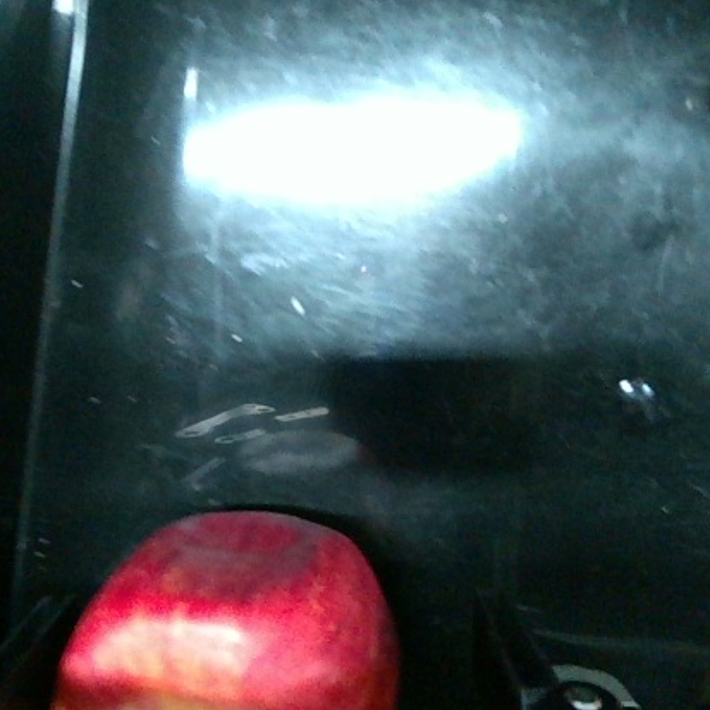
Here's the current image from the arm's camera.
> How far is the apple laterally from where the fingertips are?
Left by 0.2in
